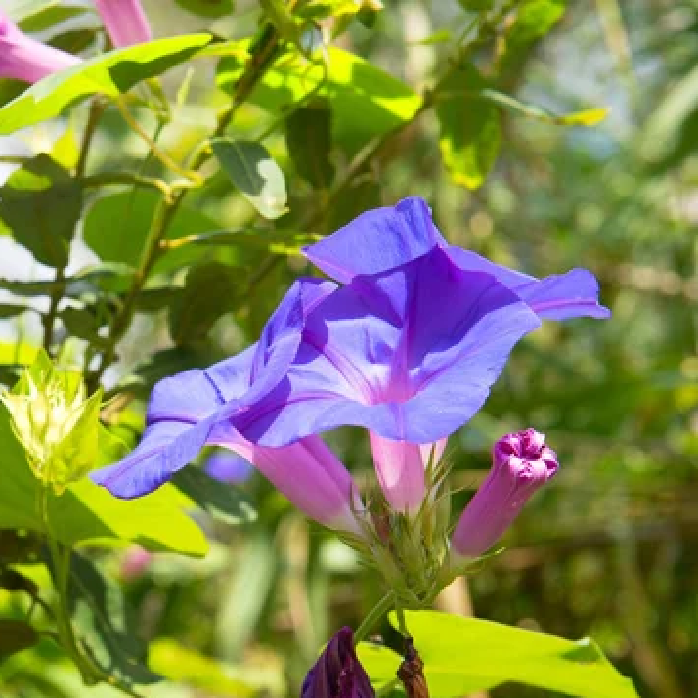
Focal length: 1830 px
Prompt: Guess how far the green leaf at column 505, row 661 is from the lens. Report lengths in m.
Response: 0.455 m

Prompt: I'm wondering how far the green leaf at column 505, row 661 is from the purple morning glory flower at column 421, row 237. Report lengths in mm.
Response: 121 mm

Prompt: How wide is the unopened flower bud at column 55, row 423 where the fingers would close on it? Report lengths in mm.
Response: 19 mm

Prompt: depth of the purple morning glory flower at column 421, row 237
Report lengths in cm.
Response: 39.4 cm

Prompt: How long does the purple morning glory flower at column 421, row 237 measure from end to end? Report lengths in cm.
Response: 6.7 cm

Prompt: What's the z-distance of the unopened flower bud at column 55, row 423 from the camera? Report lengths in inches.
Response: 15.9 in

